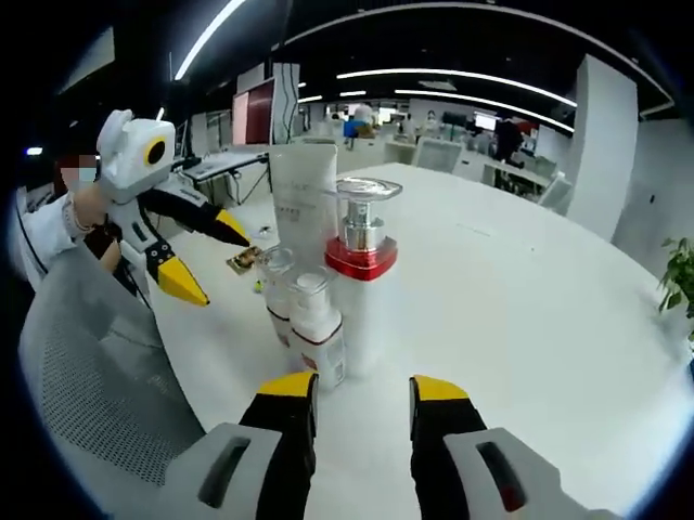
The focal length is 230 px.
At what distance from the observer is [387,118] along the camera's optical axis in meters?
4.250

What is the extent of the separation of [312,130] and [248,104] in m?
3.030

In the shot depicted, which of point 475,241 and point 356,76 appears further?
point 356,76

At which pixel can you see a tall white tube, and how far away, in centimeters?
[304, 200], 13.7 centimeters

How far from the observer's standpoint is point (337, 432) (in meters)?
0.154

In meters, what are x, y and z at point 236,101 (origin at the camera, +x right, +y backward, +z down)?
(-0.483, -0.610, -0.663)

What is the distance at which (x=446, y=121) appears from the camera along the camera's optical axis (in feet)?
12.542

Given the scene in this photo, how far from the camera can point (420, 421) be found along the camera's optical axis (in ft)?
0.226

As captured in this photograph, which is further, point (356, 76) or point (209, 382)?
point (356, 76)

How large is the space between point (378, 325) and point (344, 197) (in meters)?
0.092

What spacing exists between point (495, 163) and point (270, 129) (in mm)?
2485

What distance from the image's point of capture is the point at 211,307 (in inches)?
10.31

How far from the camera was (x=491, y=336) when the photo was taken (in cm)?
23.6

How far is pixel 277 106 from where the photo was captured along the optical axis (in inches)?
20.15

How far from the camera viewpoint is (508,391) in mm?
175

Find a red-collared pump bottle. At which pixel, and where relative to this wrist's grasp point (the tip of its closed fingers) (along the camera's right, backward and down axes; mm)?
[360,271], offset (-11, 1, -55)

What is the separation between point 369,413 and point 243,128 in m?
0.916

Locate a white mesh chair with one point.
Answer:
(98, 368)

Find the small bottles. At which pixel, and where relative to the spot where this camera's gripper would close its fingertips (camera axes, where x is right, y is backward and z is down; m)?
[279,278], offset (-0.063, -0.011, -0.050)

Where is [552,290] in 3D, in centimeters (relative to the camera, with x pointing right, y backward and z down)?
(34.2, -30.3, 3.5)
